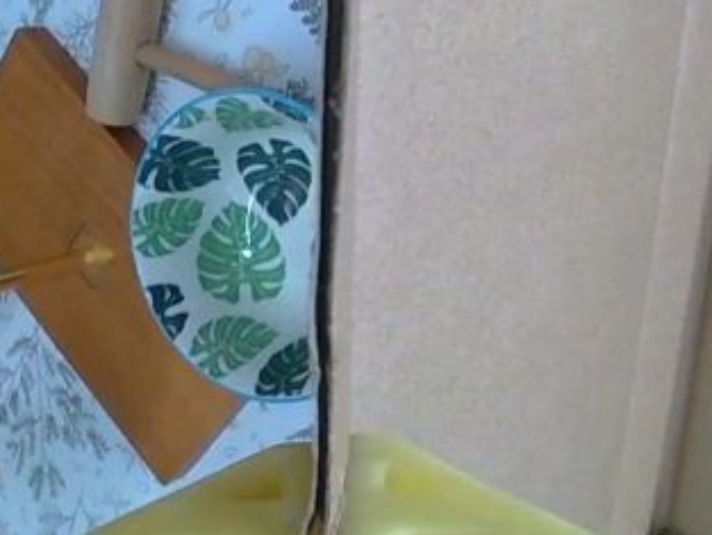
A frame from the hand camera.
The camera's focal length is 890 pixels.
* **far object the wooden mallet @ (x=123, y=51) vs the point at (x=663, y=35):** The wooden mallet @ (x=123, y=51).
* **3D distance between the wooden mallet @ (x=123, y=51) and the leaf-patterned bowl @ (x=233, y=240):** 10 centimetres.
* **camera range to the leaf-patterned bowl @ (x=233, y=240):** 39 centimetres.
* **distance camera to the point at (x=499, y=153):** 15 centimetres.
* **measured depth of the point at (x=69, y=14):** 44 centimetres.
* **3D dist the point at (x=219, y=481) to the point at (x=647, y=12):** 15 centimetres.
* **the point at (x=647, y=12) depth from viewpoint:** 19 centimetres.
